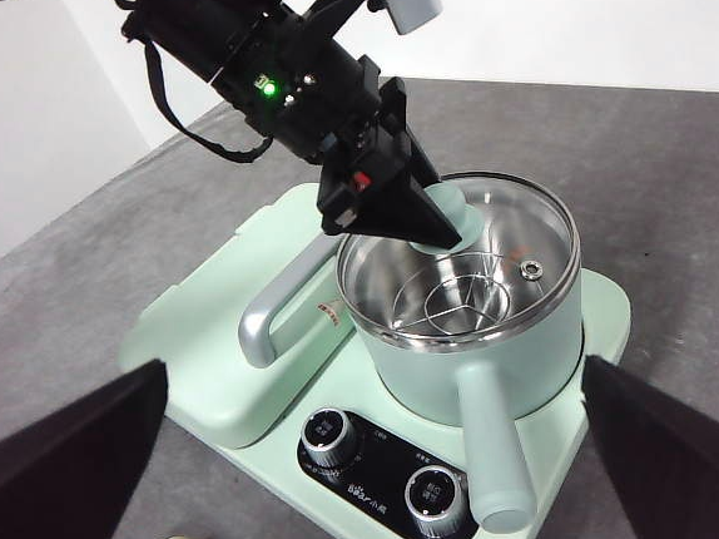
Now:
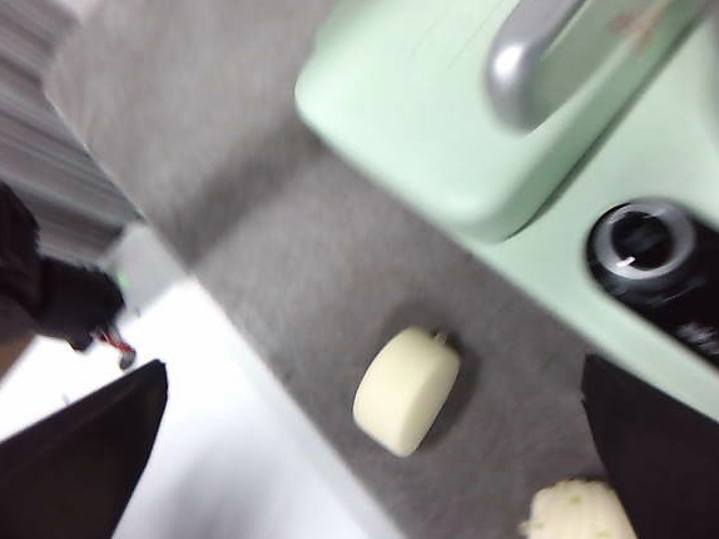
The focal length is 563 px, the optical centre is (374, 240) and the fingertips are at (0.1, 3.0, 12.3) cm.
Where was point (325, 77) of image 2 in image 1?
[141, 344]
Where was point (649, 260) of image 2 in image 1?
[326, 440]
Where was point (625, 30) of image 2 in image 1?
[324, 311]
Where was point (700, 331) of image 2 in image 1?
[356, 488]
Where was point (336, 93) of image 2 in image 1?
[149, 350]
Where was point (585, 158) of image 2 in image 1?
[304, 390]
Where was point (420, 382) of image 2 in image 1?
out of view
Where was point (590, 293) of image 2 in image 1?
[297, 475]
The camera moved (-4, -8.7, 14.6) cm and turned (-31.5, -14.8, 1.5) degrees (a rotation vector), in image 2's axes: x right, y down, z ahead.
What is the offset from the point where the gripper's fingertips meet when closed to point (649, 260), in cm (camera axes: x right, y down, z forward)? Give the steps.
Same point in image 1: (326, 440)
Lens distortion: small
Without the rotation = (326, 440) rotated by (31.5, 14.8, -1.5) degrees = (476, 119)
Shift in x = 476 - 649 = -173 px
Pixels from centre = 476 - 374 = 102 px
Depth = (focal length * move right - pixels from centre * move ahead) / shift = (563 * (-4) - 102 * 14.6) / (-173) = (-2252 - 1489.2) / (-173) = -3741.2 / (-173) = 21.6 cm
Right of the camera = (x - centre x) * depth / focal length = (649 - 374) * 21.6 / 563 = 10.6 cm
Down from the camera = (y - centre y) * depth / focal length = (260 - 240) * 21.6 / 563 = 0.8 cm
Offset = (right, down, depth) - fingertips = (10.6, 0.8, 21.6) - (0.1, 3.0, 12.3) = (10.5, -2.2, 9.3) cm
Between the fingers? no
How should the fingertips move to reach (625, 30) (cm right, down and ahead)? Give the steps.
Same point in image 1: (324, 311)
Lens distortion: small
Without the rotation = (324, 311) rotated by (31.5, 14.8, -1.5) degrees = (474, -18)
Shift in x = 474 - 625 = -151 px
Pixels from centre = 474 - 374 = 100 px
Depth = (focal length * move right - pixels from centre * move ahead) / shift = (563 * (-4) - 100 * 14.6) / (-151) = (-2252 - 1460) / (-151) = -3712 / (-151) = 24.6 cm
Right of the camera = (x - centre x) * depth / focal length = (625 - 374) * 24.6 / 563 = 11.0 cm
Down from the camera = (y - centre y) * depth / focal length = (30 - 240) * 24.6 / 563 = -9.2 cm
Offset = (right, down, depth) - fingertips = (11.0, -9.2, 24.6) - (0.1, 3.0, 12.3) = (10.9, -12.2, 12.3) cm
Between the fingers? no
